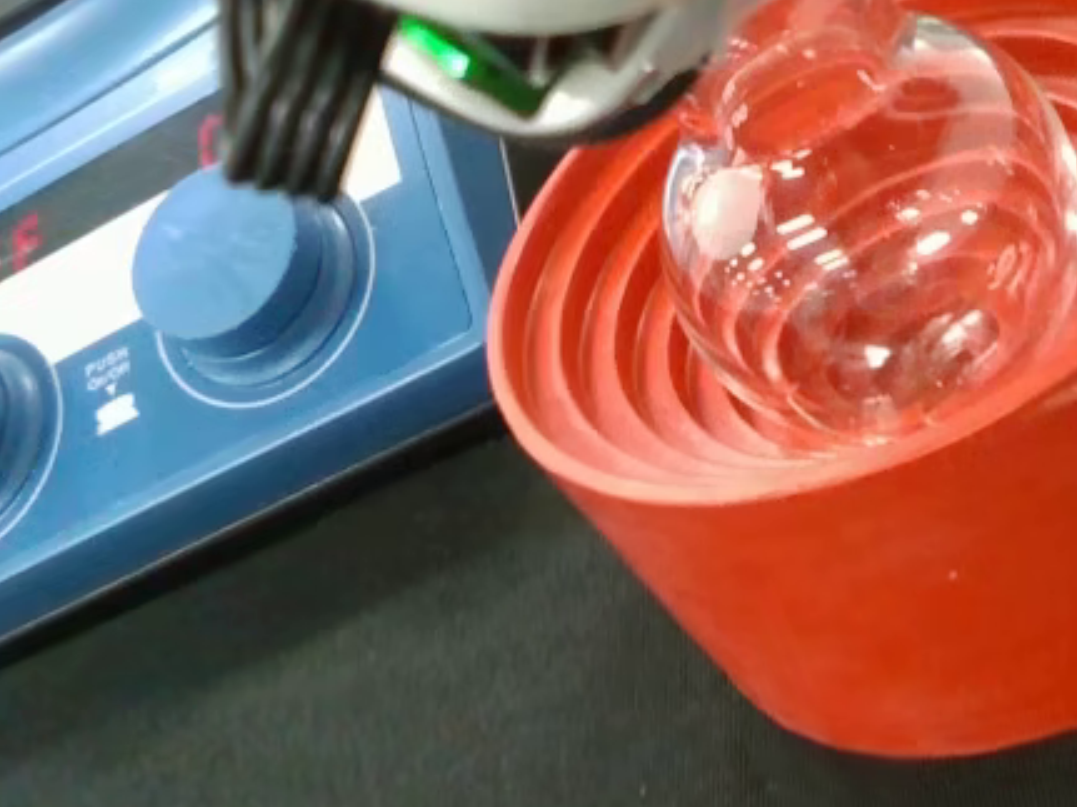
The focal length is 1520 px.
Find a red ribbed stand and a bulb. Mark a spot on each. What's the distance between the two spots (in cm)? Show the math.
Red ribbed stand: at (983, 583), depth ≈ 15.3 cm
Bulb: at (875, 196), depth ≈ 16.7 cm
Gap across the image ≈ 4.3 cm
Depth gap = 16.7 - 15.3 = 1.4 cm
Straight-line distance = sqrt(gap across the image^2 + depth gap^2) = sqrt(4.3^2 + 1.4^2) = 4.5 cm
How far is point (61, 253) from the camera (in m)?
0.269
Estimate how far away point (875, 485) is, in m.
0.142
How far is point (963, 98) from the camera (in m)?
0.165
